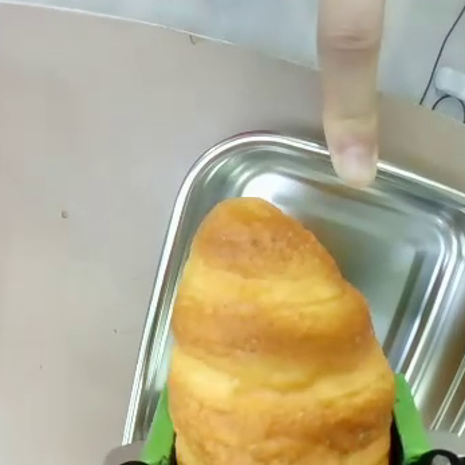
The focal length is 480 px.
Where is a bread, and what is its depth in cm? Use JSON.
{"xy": [282, 381], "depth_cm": 10.0}
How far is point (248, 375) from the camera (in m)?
0.10
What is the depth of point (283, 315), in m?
0.10
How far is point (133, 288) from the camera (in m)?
0.23
